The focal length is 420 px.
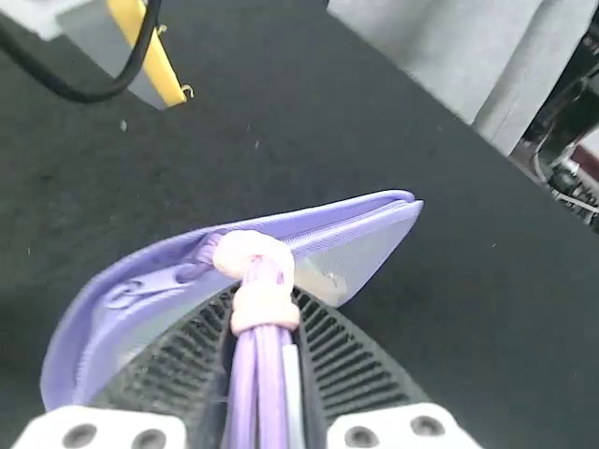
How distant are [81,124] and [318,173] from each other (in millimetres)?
206

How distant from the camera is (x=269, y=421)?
0.292 ft

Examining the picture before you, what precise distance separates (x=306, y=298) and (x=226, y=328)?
26 mm

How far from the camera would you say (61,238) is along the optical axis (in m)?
0.311

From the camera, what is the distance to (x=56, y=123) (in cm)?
35.0

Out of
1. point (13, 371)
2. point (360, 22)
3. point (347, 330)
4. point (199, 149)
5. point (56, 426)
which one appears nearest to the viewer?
point (56, 426)

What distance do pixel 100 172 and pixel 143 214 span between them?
0.050 meters

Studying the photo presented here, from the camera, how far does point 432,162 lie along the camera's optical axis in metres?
0.429

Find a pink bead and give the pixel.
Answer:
[250,259]

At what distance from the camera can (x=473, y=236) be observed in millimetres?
398

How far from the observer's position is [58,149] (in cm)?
34.1

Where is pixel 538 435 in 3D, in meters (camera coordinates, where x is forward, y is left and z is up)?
(0.325, -0.188, -0.167)

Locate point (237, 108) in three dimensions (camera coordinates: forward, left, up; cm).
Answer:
(40.3, 5.4, 10.4)

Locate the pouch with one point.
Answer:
(169, 272)

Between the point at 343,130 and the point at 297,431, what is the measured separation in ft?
1.183

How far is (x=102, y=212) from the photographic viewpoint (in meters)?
0.327

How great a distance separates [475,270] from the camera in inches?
14.98

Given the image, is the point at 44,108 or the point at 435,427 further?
the point at 44,108

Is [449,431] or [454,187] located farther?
[454,187]
